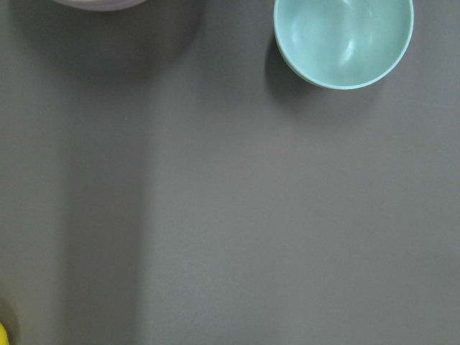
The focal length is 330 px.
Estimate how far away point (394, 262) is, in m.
0.391
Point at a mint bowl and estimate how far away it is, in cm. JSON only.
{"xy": [343, 41], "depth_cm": 36.3}
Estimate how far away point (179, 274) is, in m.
0.376
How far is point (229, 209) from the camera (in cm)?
37.5
